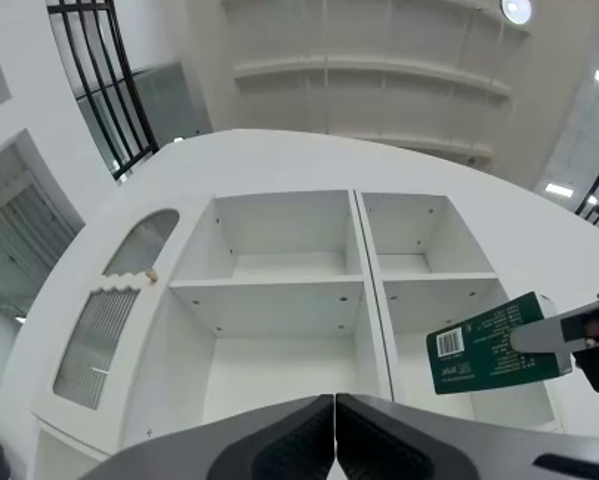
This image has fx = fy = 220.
Question: What depth would a depth sensor at the camera report for pixel (234, 208) in m? Number only.
Answer: 0.67

Question: What depth would a depth sensor at the camera report for pixel (264, 181) in m? Number only.
Answer: 1.23

Question: What depth would a depth sensor at the camera report for pixel (441, 166) in m? Number only.
Answer: 1.30

Question: What depth would a depth sensor at the camera report for pixel (442, 320) in m? Number only.
Answer: 0.47

